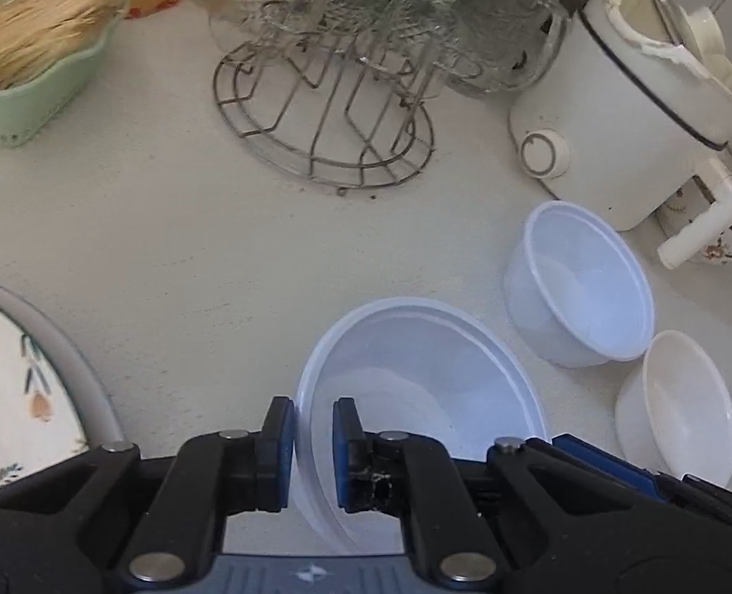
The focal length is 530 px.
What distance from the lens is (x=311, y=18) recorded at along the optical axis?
315 millimetres

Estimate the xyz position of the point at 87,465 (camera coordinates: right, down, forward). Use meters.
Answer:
(-0.049, 0.031, 0.082)

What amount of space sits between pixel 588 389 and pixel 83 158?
0.356 meters

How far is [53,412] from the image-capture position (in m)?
0.166

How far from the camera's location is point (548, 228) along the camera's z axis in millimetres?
356

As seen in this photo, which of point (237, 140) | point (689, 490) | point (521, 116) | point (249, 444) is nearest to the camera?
point (249, 444)

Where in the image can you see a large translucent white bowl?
(421, 367)

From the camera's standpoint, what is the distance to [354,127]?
0.368 meters

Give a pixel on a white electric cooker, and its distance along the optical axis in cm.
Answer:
(640,107), 33.5 cm

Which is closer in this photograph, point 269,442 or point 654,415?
point 269,442

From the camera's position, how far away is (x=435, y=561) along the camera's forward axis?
63mm

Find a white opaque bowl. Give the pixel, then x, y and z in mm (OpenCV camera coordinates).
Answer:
[682,402], at (247, 82, 353)

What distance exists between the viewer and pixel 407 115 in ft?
1.313

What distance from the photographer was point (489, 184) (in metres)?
0.406

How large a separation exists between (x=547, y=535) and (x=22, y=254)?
0.875 ft

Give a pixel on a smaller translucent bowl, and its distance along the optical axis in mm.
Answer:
(583, 283), 384 mm

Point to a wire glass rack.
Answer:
[330, 121]

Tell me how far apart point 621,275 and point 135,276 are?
32.6 centimetres

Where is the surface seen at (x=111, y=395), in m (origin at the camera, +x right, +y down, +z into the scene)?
(-0.115, 0.046, 0.220)

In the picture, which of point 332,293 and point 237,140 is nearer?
point 332,293

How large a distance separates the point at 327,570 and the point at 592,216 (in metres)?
0.357

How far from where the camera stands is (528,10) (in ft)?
1.261
